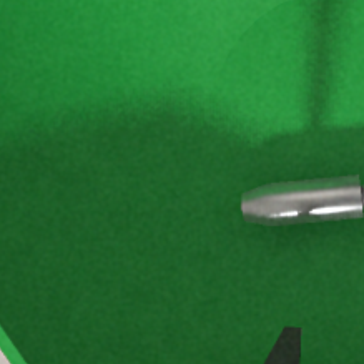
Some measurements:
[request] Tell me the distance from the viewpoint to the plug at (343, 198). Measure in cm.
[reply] Approx. 17.2 cm
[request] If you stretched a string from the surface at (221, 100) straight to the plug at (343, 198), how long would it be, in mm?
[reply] Approx. 45 mm
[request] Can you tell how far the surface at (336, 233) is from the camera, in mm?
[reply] Approx. 187 mm
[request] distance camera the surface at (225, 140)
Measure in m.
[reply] Approx. 0.191 m
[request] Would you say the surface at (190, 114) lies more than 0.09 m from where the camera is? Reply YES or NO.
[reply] YES
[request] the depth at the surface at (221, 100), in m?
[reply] Approx. 0.190 m
